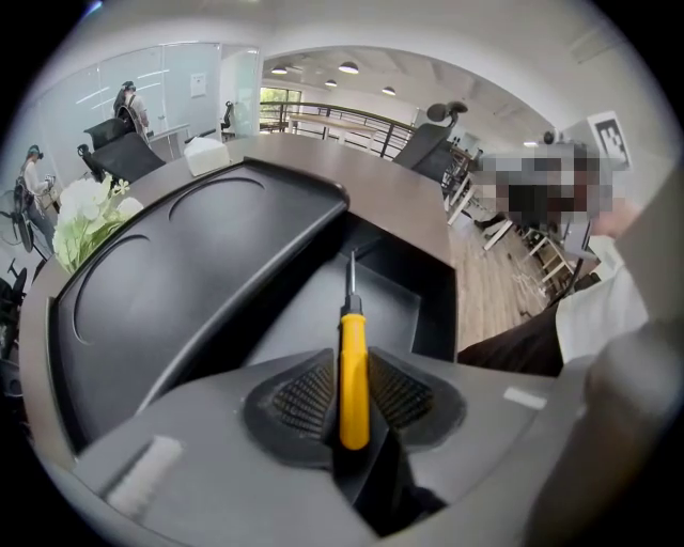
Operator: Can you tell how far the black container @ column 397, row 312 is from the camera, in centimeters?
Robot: 15.5 cm
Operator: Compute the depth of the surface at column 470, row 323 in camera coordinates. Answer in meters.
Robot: 1.104 m
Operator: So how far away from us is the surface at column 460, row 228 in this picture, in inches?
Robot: 84.4 in
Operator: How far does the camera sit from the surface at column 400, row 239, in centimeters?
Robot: 13.8 cm
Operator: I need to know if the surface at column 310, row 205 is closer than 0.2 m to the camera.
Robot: yes
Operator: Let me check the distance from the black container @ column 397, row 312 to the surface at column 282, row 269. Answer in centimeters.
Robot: 11.8 cm
